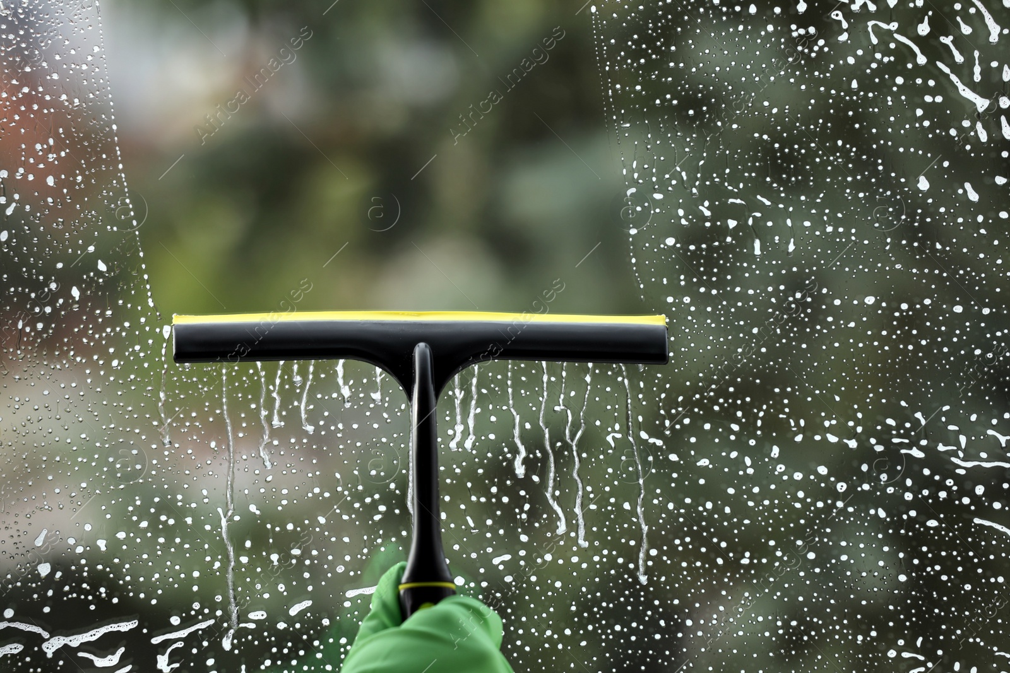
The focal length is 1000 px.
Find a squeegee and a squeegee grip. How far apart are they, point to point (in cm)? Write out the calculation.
Squeegee: at (423, 376), depth ≈ 51.7 cm
Squeegee grip: at (425, 499), depth ≈ 47.8 cm
Gap in the image plane ≈ 5.7 cm
Depth gap = 51.7 - 47.8 = 3.9 cm
Straight-line distance = sqrt(gap in the image plane^2 + depth gap^2) = sqrt(5.7^2 + 3.9^2) = 6.9 cm
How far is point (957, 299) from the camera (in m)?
0.762
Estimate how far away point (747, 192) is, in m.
0.769
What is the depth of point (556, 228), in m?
0.770
